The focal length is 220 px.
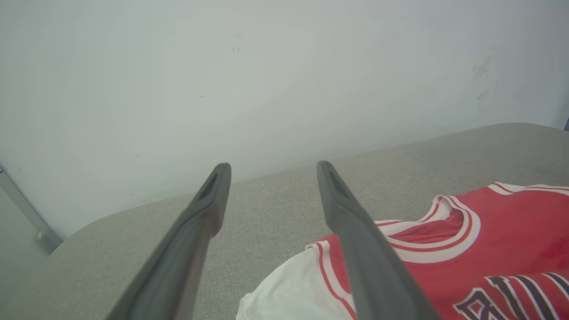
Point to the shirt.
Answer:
(510, 231)

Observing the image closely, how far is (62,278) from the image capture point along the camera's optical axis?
0.287 metres

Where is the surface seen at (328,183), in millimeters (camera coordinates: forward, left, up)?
(90, -19, -13)

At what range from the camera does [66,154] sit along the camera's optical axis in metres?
0.521

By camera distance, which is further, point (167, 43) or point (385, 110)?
point (385, 110)

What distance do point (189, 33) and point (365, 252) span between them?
55.5 centimetres

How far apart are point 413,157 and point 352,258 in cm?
43.3

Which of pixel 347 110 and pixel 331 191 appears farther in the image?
pixel 347 110

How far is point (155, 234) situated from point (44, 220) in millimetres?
551

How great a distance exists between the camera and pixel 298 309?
20.1cm

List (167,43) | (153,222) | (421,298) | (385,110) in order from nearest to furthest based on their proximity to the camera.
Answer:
(421,298) → (153,222) → (167,43) → (385,110)

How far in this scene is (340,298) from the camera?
0.205 metres

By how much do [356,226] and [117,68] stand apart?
1.975 ft

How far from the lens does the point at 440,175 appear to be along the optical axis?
35.3cm

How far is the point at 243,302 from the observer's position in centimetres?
20.8

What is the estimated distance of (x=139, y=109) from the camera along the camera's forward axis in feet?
1.685

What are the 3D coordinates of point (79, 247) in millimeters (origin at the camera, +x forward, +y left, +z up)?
(345, 339, -158)

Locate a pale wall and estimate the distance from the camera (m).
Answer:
(222,66), 0.510 m

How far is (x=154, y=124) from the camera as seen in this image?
53.3 centimetres
